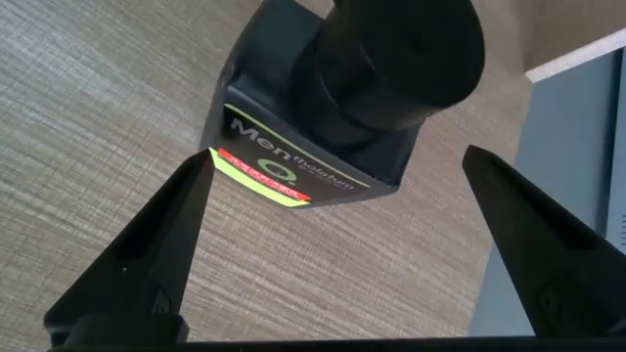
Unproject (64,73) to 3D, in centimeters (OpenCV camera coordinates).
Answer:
(-12.0, -4.8, 15.1)

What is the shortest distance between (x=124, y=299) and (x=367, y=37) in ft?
0.23

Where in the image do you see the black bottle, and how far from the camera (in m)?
[303,147], 0.090 m

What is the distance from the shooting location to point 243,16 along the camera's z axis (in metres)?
0.19

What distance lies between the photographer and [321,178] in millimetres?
106

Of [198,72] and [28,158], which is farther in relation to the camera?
[198,72]

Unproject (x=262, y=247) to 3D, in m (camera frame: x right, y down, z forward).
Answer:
(-0.028, 0.042, 0.178)

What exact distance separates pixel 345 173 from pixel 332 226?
0.10 metres

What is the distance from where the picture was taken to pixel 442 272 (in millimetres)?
224

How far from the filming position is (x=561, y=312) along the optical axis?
7.3cm

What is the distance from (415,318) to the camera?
0.21 metres

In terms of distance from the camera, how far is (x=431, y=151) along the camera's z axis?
0.23m

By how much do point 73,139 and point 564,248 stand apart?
192mm

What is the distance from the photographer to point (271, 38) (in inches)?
3.28

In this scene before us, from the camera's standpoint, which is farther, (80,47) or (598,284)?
(80,47)

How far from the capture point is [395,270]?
0.21 m

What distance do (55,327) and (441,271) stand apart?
0.722ft
